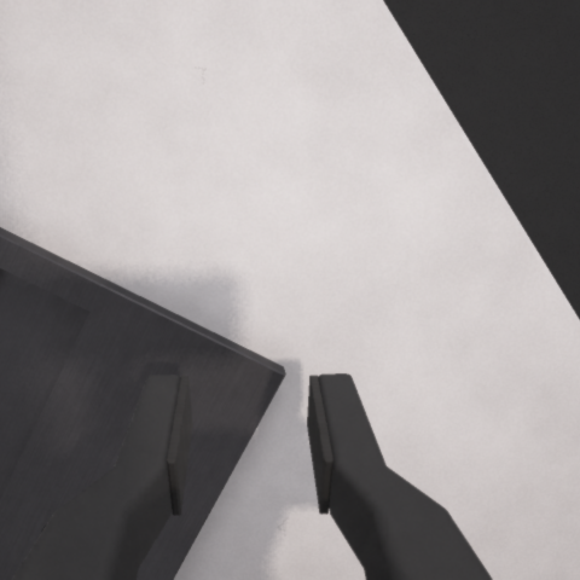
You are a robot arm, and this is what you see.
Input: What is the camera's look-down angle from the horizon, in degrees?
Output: 78°
